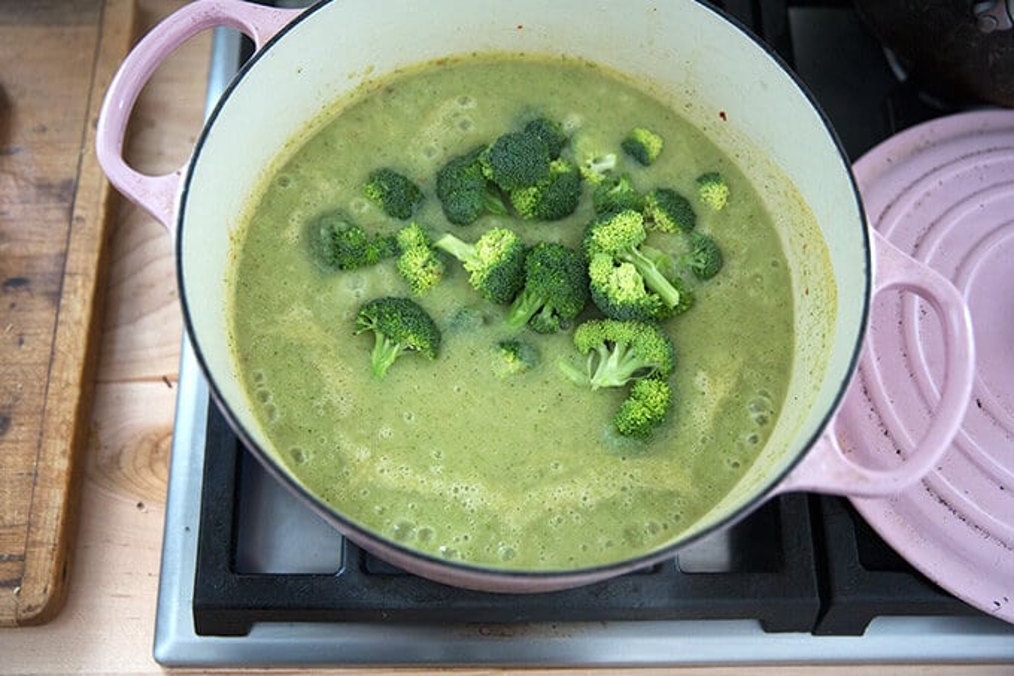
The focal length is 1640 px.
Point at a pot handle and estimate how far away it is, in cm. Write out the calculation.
Position in the image: (947, 412)
Edges: (855, 496), (947, 281)
Size in the image = sqrt((947 - 855)^2 + (496 - 281)^2) = 234 px
Actual size ≈ 9.0 cm
Distance from the camera = focal length * actual size / size in the image = 1640 * 9.0 / 234 = 63.1 cm
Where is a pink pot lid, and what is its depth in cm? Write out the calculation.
Position in the image: (905, 352)
Edges: (941, 120), (955, 594)
Size in the image = sqrt((955 - 941)^2 + (594 - 120)^2) = 474 px
Actual size ≈ 21.6 cm
Distance from the camera = focal length * actual size / size in the image = 1640 * 21.6 / 474 = 74.7 cm
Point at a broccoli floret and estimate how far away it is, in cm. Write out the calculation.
Position in the image: (621, 352)
Edges: (559, 363), (674, 348)
Size in the image = sqrt((674 - 559)^2 + (363 - 348)^2) = 116 px
Actual size ≈ 5.0 cm
Distance from the camera = focal length * actual size / size in the image = 1640 * 5.0 / 116 = 70.7 cm
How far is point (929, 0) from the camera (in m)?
0.73
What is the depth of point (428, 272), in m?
0.72
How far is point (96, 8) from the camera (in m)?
0.82
